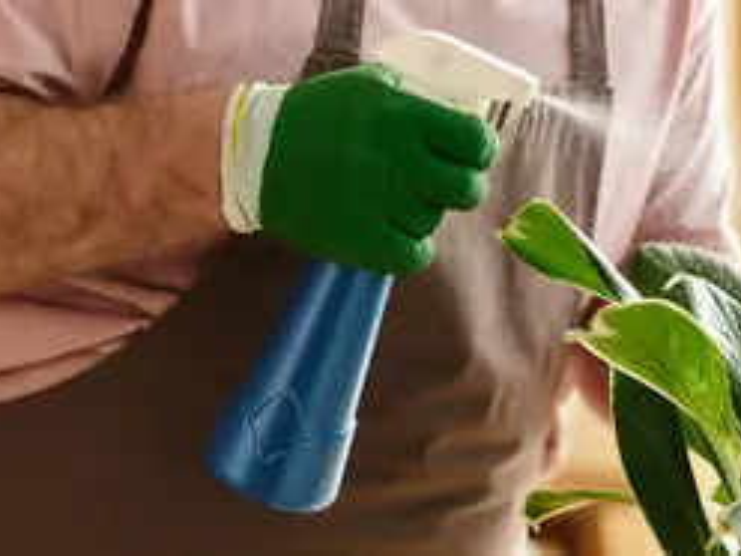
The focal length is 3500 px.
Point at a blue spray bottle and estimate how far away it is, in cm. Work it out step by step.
Position in the image: (339, 312)
Edge pixels: (249, 497), (470, 49)
Size in the image = sqrt((470 - 249)^2 + (497 - 49)^2) = 500 px
Physical size: about 24.4 cm
Depth = focal length * physical size / size in the image = 3500 * 24.4 / 500 = 170.8 cm
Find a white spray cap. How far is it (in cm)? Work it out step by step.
Position in the image: (455, 73)
Edge pixels: (374, 49), (536, 94)
Size in the image = sqrt((536 - 374)^2 + (94 - 49)^2) = 168 px
Physical size: about 7.7 cm
Depth = focal length * physical size / size in the image = 3500 * 7.7 / 168 = 160.4 cm
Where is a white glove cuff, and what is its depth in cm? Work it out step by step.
Position in the image: (246, 153)
Edge pixels: (237, 231), (255, 85)
Size in the image = sqrt((255 - 237)^2 + (231 - 85)^2) = 147 px
Physical size: about 6.9 cm
Depth = focal length * physical size / size in the image = 3500 * 6.9 / 147 = 164.3 cm
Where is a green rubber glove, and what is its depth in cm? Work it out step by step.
Position in the image: (351, 168)
Edge pixels: (225, 153), (485, 180)
Size in the image = sqrt((485 - 225)^2 + (180 - 153)^2) = 261 px
Physical size: about 12.0 cm
Depth = focal length * physical size / size in the image = 3500 * 12.0 / 261 = 160.9 cm
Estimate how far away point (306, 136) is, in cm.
160.5
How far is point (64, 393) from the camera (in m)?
1.818
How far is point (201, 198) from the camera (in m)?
1.659
